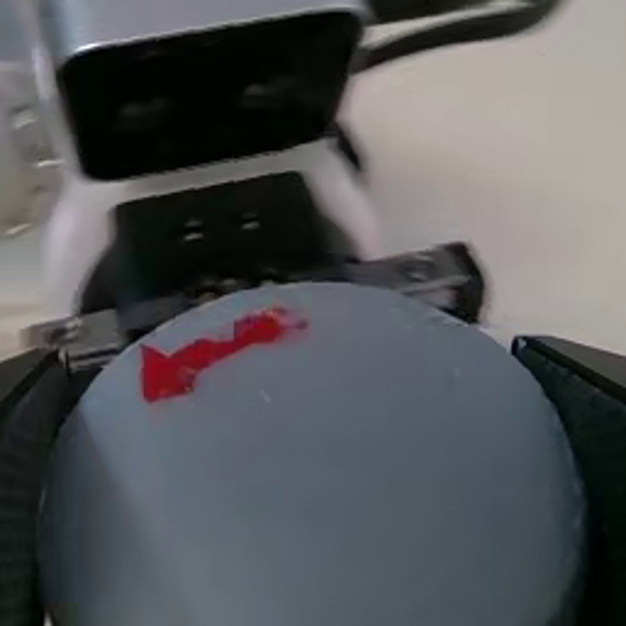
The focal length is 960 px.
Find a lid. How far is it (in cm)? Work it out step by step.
Pixel: (308, 512)
Endpoints: (42, 548), (580, 548)
Apparent size = 580 − 42 = 538 px
Real size ≈ 4.6 cm
Depth = focal length × real size / apparent size = 960 × 4.6 / 538 = 8.2 cm
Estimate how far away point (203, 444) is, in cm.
8.5
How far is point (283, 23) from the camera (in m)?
0.119
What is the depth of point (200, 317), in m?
0.096
